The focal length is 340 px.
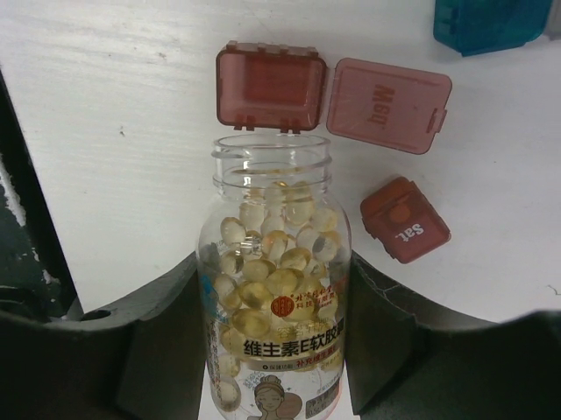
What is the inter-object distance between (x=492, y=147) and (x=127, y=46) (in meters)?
0.17

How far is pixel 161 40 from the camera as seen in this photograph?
0.427 feet

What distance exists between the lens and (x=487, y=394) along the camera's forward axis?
0.05m

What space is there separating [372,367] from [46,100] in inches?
6.30

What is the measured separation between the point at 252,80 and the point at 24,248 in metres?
0.16

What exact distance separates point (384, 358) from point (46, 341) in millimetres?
67

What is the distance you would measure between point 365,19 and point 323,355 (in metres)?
0.12

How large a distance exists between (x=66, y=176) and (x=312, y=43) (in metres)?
0.13

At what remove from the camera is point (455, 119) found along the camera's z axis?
0.15 metres

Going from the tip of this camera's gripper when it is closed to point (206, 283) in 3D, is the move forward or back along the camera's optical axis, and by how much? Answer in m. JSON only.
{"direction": "back", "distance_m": 0.043}

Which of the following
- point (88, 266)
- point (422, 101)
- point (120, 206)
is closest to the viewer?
point (422, 101)

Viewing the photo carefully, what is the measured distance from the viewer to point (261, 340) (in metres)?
0.10

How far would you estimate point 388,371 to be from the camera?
76 millimetres

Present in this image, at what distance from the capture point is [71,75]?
0.14 meters

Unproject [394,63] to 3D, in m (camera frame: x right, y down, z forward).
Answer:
(0.046, -0.059, 0.136)

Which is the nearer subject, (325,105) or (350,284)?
(350,284)

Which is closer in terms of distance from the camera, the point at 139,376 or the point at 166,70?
the point at 139,376

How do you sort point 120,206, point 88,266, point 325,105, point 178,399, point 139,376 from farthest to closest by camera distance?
point 88,266 > point 120,206 > point 325,105 > point 178,399 > point 139,376

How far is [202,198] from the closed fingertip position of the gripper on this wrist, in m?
0.05

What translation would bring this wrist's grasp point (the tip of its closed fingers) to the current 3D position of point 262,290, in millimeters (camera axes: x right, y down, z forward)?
(-3, 6, -51)

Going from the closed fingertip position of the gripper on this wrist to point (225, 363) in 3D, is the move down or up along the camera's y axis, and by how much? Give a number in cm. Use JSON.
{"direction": "down", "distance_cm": 3.1}

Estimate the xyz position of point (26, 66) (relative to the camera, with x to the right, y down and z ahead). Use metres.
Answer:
(-0.101, -0.058, 0.135)

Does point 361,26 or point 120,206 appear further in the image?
point 120,206

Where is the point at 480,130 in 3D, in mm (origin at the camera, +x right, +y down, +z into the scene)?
(91, -37, 154)

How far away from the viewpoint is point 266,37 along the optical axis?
130 mm

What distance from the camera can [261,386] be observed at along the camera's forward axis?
0.338 ft

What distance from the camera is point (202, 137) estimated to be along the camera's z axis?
0.15 metres
